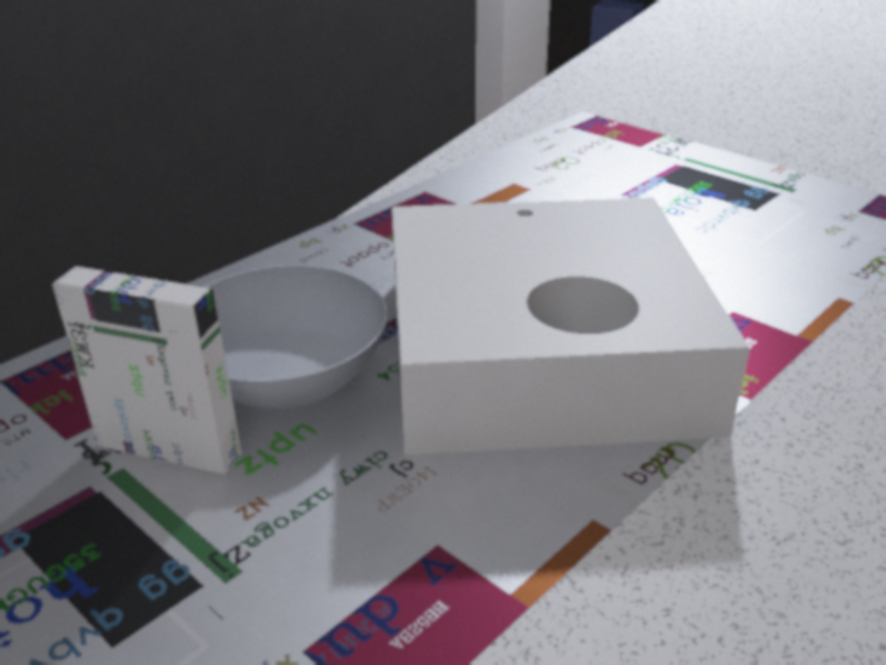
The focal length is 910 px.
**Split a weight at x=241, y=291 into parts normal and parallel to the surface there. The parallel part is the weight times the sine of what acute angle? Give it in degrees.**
66 deg

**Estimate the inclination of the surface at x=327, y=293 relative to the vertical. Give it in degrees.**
29 deg

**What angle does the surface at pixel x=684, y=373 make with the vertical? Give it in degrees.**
0 deg

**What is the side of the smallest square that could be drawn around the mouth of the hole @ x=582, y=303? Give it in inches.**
1.9 inches

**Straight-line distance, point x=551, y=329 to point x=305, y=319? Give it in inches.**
5.7 inches

